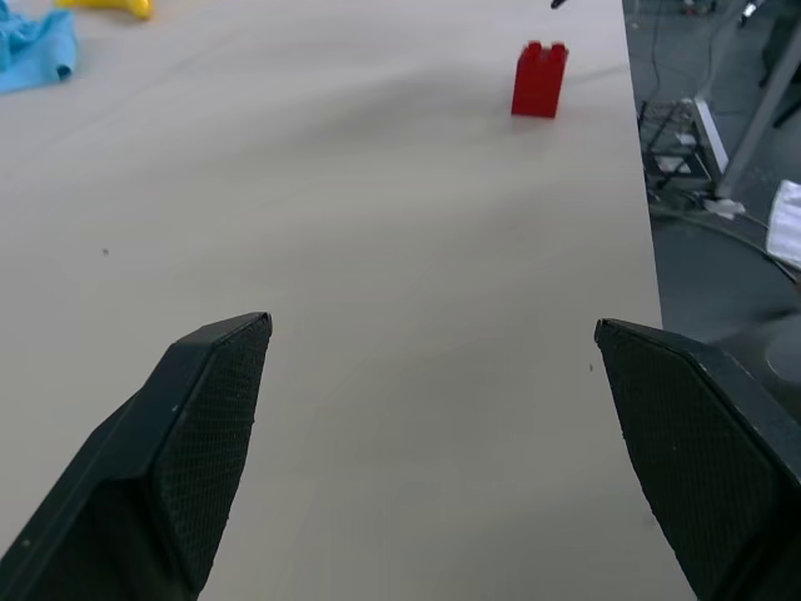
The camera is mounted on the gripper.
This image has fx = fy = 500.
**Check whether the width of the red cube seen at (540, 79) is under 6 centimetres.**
Yes.

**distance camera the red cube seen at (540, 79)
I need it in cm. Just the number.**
32.6

